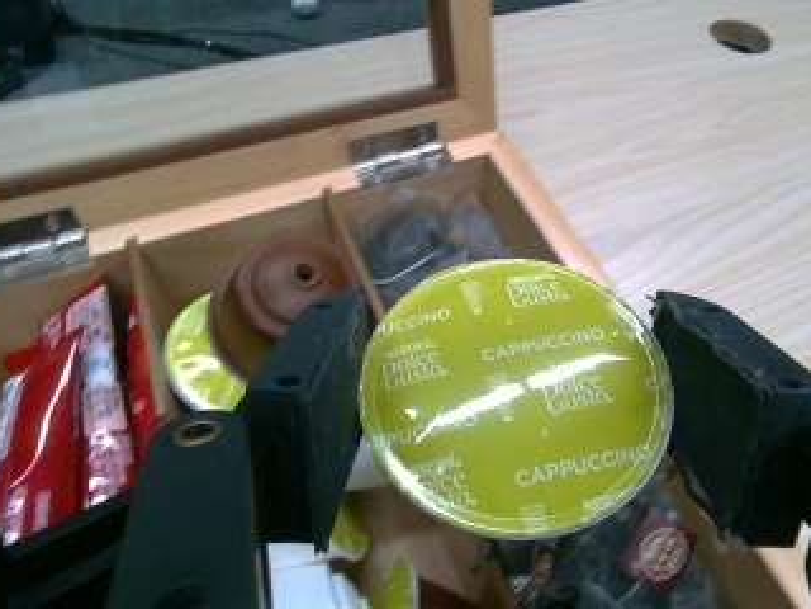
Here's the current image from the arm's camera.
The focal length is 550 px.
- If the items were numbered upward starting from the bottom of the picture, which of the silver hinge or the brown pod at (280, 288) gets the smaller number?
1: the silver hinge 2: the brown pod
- 2: the brown pod
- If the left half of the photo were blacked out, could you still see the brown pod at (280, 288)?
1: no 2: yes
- 1: no
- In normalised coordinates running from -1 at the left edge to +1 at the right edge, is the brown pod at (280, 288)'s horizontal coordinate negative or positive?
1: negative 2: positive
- 1: negative
